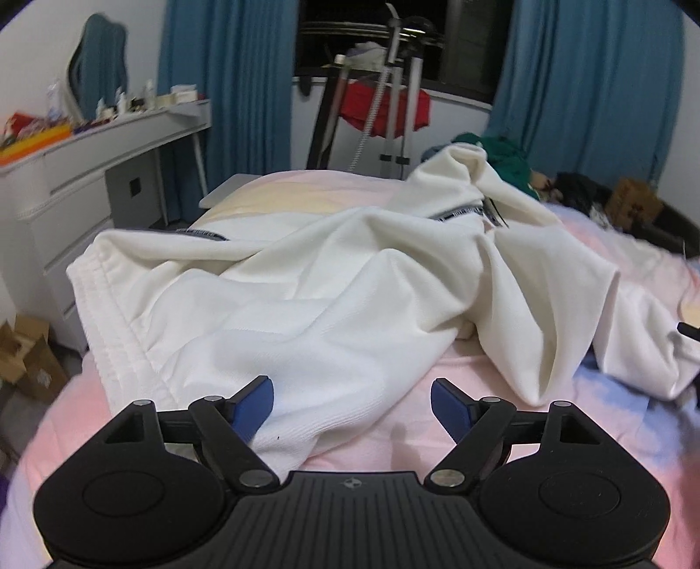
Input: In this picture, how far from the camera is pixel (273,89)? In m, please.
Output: 1.433
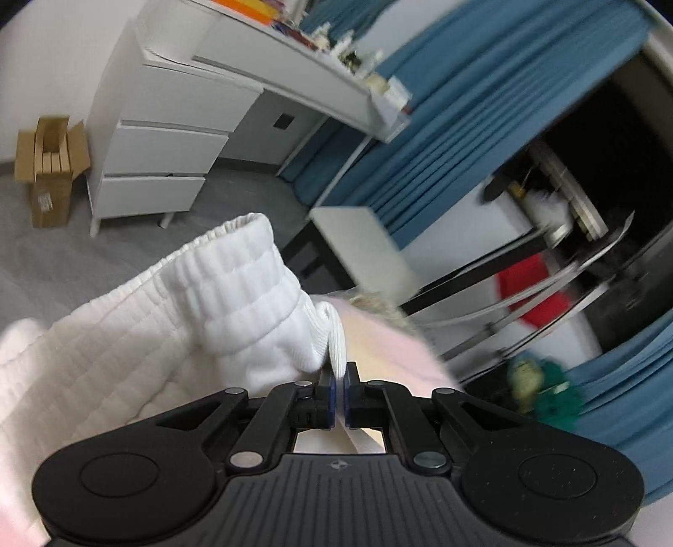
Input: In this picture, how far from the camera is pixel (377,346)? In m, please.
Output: 0.367
